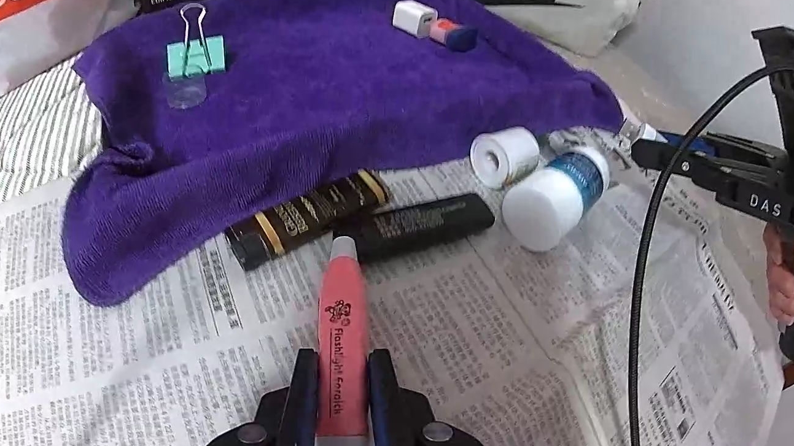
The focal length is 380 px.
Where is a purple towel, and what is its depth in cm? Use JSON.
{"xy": [323, 97], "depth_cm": 22.0}
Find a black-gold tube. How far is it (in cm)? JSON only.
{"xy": [311, 216], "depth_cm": 16.5}
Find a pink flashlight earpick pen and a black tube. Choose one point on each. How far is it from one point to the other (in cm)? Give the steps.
Pink flashlight earpick pen: pixel (343, 348), depth ≈ 11.7 cm
Black tube: pixel (425, 221), depth ≈ 16.6 cm
Difference in the image plane ≈ 5.9 cm
Depth difference = 16.6 − 11.7 = 4.9 cm
Total distance = √(difference in the image plane² + depth difference²) = √(5.9² + 4.9²) = 7.7 cm
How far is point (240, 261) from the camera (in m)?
0.15
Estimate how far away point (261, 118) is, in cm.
20.5
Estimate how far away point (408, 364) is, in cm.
14.1
